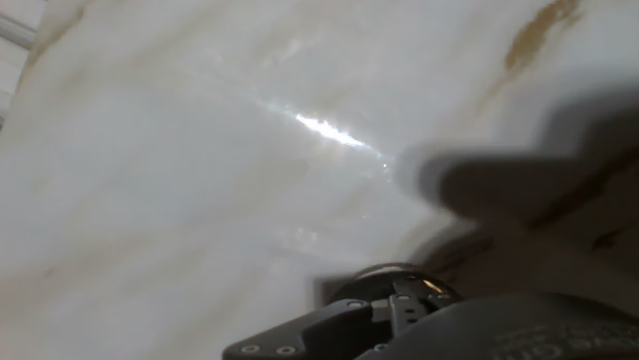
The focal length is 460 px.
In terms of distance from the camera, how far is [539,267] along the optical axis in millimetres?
211

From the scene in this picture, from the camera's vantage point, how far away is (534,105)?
207 mm

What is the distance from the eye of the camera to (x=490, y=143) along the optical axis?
0.691 ft

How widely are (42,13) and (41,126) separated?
0.182 feet

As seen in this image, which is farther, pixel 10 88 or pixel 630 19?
pixel 10 88

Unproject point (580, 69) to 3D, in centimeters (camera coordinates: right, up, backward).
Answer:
(11.5, 4.9, -20.4)

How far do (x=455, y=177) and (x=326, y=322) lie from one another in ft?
0.380

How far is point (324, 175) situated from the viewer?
0.726 ft

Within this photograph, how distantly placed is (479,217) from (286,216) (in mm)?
91

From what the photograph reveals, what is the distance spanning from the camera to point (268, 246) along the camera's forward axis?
227 mm

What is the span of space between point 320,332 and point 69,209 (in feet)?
0.571

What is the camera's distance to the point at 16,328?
0.808 feet

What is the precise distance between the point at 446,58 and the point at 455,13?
0.065ft

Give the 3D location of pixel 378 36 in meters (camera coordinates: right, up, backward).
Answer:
(0.027, 0.066, -0.214)

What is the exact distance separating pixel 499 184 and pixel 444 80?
0.176 feet

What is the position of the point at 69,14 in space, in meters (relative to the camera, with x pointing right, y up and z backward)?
(-0.123, 0.081, -0.232)

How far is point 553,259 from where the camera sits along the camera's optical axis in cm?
21.0

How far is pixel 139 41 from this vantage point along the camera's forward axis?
228mm

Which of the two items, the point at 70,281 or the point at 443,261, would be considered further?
the point at 70,281

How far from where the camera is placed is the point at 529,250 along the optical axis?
211mm
